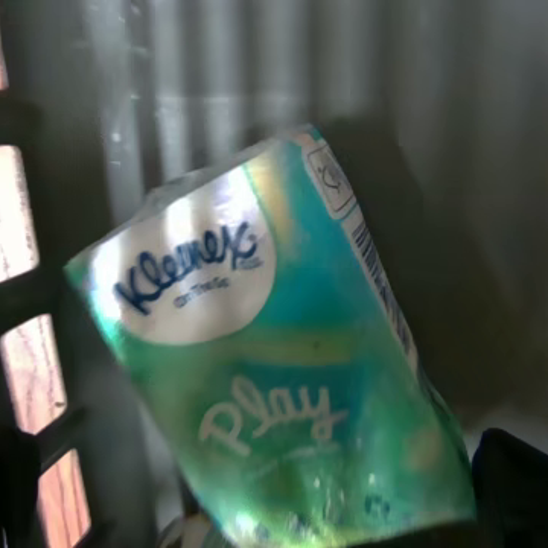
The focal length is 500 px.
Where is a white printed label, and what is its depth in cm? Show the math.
Location: (183, 271)
Endpoints: (156, 214), (221, 335)
Apparent size = √((221 − 156)² + (335 − 214)²) = 137 px
True size ≈ 2.4 cm
Depth = focal length × true size ÷ apparent size = 500 × 2.4 ÷ 137 = 8.8 cm
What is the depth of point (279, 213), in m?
0.08
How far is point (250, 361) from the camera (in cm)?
8.7
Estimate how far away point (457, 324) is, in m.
0.10
